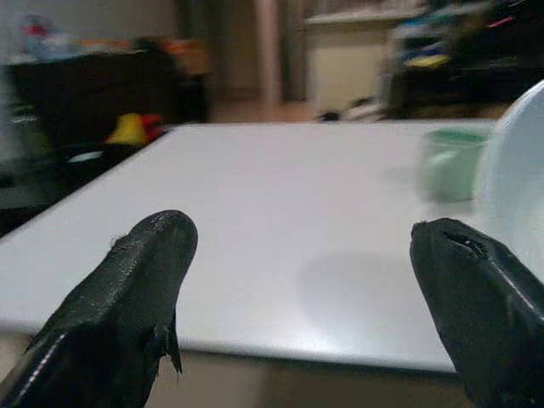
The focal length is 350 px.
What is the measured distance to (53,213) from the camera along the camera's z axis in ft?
1.704

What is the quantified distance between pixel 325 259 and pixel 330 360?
12.8cm

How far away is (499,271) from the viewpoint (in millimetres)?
68

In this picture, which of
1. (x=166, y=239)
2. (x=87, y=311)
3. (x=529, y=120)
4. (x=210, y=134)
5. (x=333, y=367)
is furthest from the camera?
(x=210, y=134)

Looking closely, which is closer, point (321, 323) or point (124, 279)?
point (124, 279)

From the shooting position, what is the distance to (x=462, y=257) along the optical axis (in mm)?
77

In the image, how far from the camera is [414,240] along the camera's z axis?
100 mm

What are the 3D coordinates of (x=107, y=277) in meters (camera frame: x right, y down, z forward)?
(-0.032, 0.014, 0.067)

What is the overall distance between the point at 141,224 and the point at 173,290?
18 mm

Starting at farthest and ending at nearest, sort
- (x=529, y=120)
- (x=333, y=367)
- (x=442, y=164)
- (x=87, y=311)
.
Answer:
(x=442, y=164), (x=333, y=367), (x=529, y=120), (x=87, y=311)

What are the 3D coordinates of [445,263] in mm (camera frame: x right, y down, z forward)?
(41, 14, 83)

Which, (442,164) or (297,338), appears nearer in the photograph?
(297,338)

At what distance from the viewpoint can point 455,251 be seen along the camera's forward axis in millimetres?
79

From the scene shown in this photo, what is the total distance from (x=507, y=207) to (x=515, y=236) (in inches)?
0.64

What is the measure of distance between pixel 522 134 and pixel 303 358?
8.06 inches

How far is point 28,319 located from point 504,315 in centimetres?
38.6

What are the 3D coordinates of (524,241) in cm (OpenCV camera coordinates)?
(12.7, 1.9, 17.8)

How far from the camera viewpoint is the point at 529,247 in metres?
0.178

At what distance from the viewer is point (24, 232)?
0.473 metres

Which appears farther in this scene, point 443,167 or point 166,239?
point 443,167

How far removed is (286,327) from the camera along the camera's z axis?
0.294m

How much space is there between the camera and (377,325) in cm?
28.9
